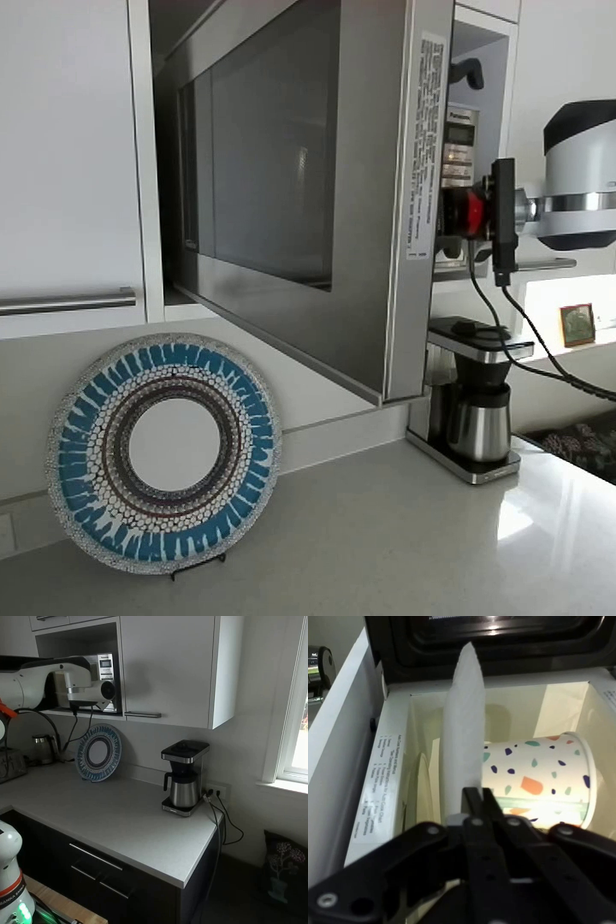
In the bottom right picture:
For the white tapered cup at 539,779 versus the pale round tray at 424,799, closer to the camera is the white tapered cup.
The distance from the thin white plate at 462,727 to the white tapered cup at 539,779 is 6.2 cm.
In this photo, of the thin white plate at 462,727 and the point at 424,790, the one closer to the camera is the thin white plate at 462,727.
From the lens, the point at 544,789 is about 20.7 cm away.
